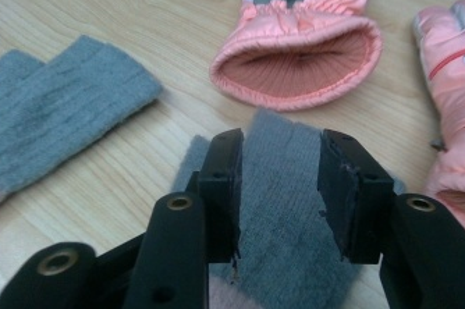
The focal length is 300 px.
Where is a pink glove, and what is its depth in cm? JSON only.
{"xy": [302, 59], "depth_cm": 18.4}
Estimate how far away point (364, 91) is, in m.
0.21
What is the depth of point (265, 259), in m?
0.14
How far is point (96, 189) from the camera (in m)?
0.17
